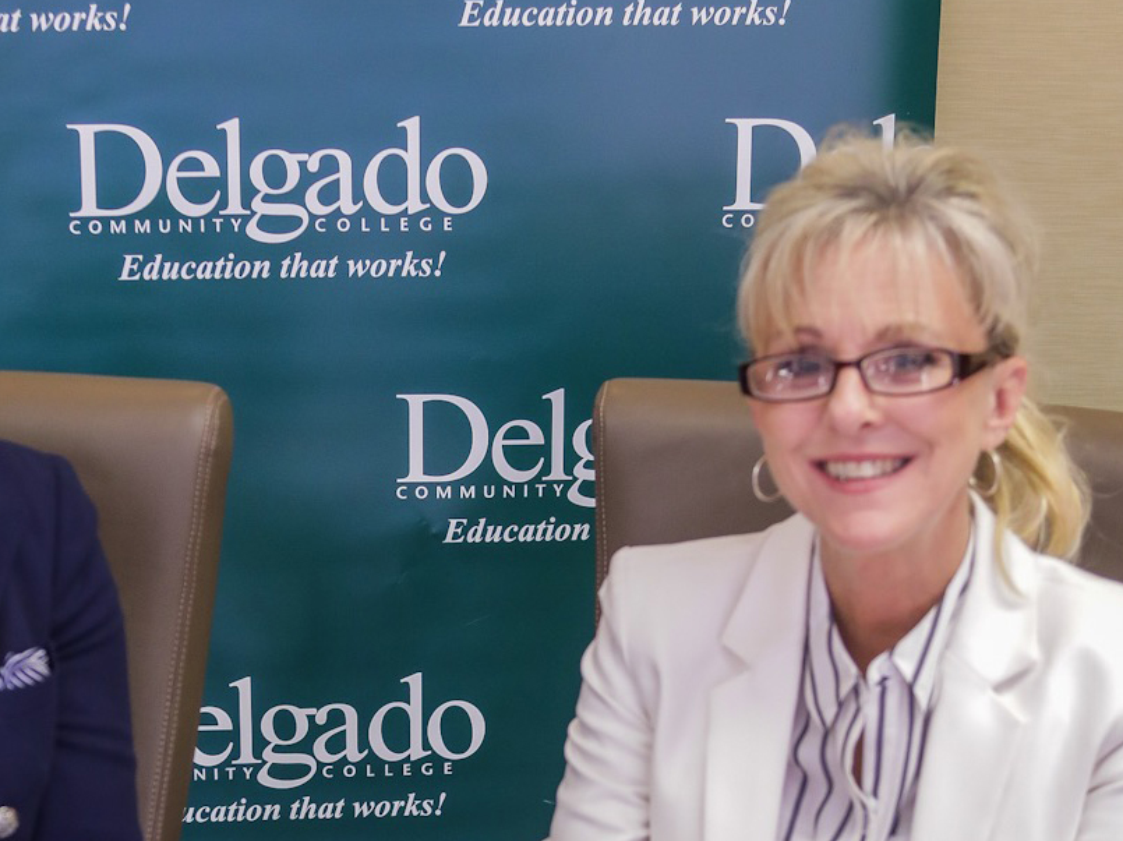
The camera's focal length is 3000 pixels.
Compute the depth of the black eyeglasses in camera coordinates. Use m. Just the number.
1.68
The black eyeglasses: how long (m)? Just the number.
0.15
